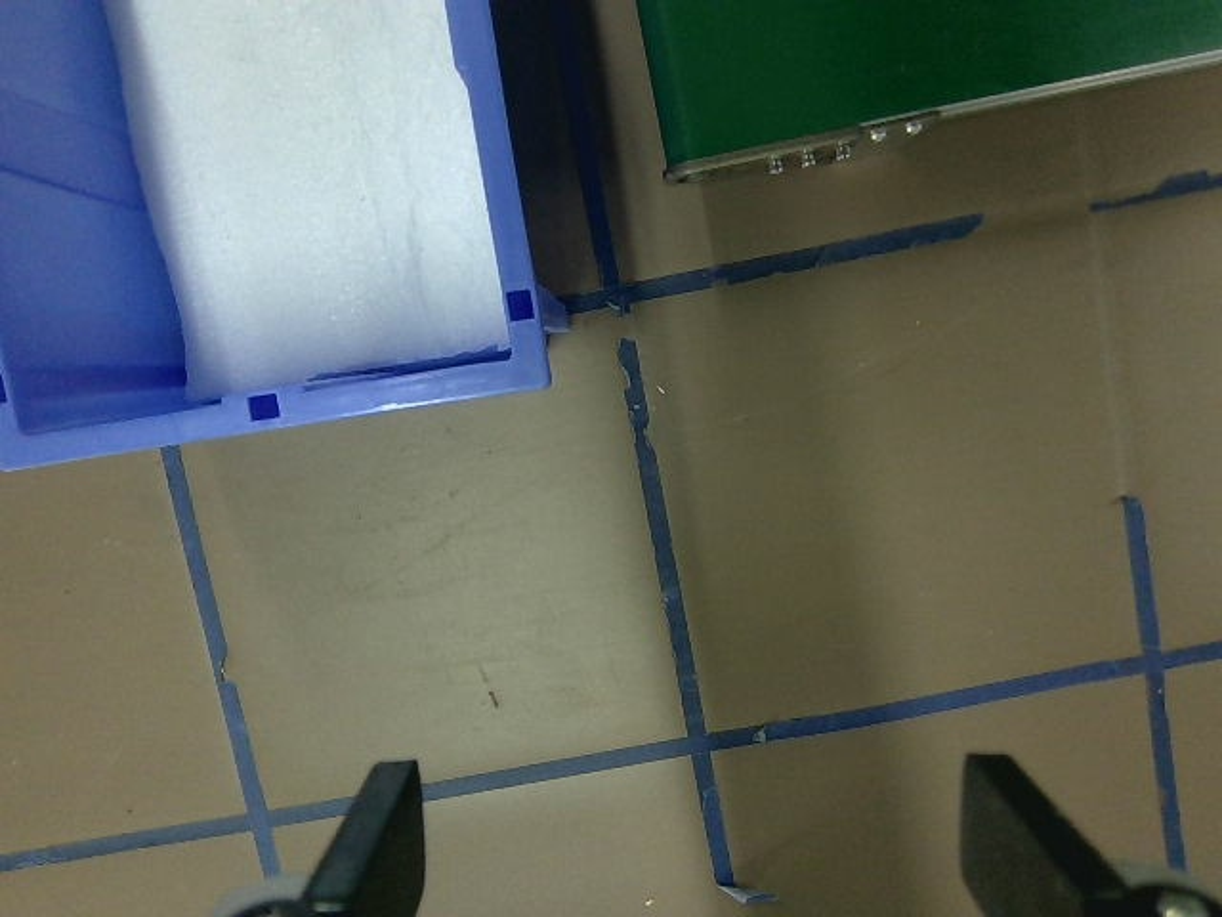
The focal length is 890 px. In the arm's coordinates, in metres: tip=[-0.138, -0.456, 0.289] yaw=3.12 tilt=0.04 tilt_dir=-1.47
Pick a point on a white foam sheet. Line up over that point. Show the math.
White foam sheet: at (302, 132)
Where the gripper would land: (648, 531)
Error right in the image ~ -0.154 m
Error up in the image ~ 0.193 m
Image right, in the arm's axes = (cos(yaw), sin(yaw)) = (cos(3.12), sin(3.12)) = (-1.000, 0.022)
Image up, in the arm's axes = (-sin(yaw), cos(yaw)) = (-0.022, -1.000)
Move = error right * image right + error up * image up = -0.154 * (-1.000, 0.022) + 0.193 * (-0.022, -1.000) = (0.150, -0.196) m
Target = tip + move = (-0.138, -0.456) + (0.150, -0.196) = (0.012, -0.652) m
Distance to move = sqrt(0.150**2 + (-0.196)**2) = 0.247 m
Already lined up (within 0.02 m)? 0.247 >= 0.02, so no
